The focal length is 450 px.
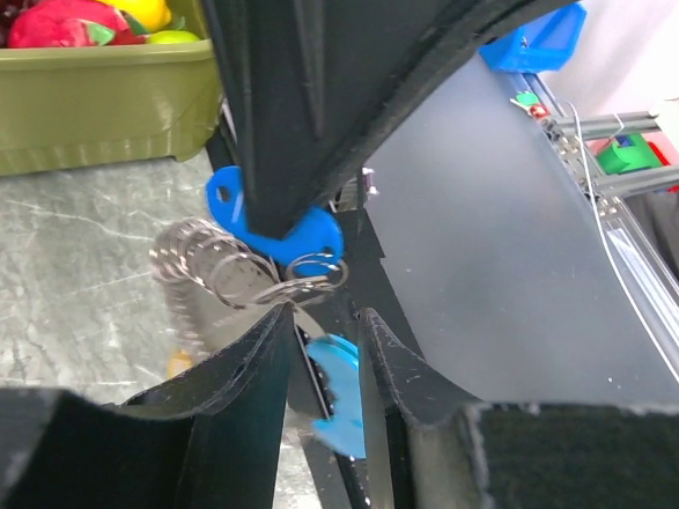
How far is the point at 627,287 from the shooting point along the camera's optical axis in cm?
63.1

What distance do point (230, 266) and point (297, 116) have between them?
58mm

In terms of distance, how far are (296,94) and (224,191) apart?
0.045m

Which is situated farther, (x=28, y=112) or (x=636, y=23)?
(x=636, y=23)

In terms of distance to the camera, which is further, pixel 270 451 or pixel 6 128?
pixel 6 128

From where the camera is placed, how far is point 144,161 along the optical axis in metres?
0.484

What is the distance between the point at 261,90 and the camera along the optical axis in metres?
0.118

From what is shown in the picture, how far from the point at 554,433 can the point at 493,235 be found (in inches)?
23.28

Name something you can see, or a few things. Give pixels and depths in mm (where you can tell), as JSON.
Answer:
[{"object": "silvery keyring", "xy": [209, 260]}, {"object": "light-blue key", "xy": [340, 389], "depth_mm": 171}]

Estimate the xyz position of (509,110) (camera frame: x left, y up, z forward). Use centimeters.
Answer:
(-27.5, 23.3, 73.2)

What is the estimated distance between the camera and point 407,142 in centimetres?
61.9

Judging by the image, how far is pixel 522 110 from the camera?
29.28 inches

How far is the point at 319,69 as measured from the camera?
0.362 feet

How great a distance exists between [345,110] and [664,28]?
5.292 feet

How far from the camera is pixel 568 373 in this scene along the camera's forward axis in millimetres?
529

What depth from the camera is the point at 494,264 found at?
0.570 meters

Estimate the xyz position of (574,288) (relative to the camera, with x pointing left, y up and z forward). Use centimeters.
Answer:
(-31.2, -4.5, 59.6)
